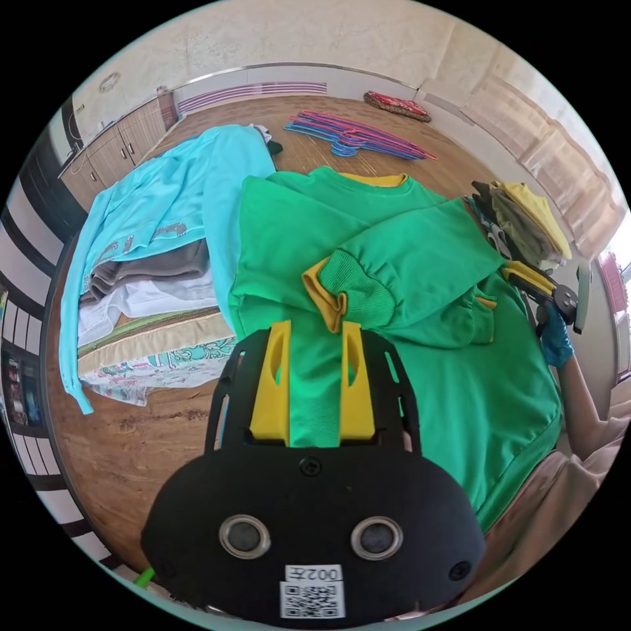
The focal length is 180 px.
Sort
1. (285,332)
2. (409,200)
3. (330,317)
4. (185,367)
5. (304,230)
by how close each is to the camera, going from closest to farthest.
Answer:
(285,332)
(330,317)
(304,230)
(185,367)
(409,200)

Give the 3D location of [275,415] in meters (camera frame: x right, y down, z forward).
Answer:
(-0.017, 0.037, 0.066)

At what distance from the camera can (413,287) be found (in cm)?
22.9

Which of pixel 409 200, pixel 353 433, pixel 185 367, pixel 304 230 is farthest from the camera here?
pixel 409 200

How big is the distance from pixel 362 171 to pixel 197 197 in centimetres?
36.9

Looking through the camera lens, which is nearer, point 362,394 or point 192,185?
point 362,394

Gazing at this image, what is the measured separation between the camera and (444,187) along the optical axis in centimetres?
40.8

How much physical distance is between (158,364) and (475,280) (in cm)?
53.6

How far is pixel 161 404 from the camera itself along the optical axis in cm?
61.3

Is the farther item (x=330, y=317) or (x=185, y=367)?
(x=185, y=367)

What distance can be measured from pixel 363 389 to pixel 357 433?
20 mm

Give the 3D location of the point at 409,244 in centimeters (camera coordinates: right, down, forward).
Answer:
(13.9, -11.9, 25.1)

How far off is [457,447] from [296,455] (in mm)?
244

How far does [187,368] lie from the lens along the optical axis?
276 mm

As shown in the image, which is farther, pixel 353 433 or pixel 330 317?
pixel 330 317

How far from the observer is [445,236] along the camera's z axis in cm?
28.5

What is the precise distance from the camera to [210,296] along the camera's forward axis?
0.709ft

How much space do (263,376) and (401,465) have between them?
66 mm

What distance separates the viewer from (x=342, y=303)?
180 millimetres

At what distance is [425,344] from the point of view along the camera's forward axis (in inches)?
9.16

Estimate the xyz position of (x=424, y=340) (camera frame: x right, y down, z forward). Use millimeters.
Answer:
(145, 26, 229)

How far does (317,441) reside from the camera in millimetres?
180

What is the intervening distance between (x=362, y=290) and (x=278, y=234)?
0.12m
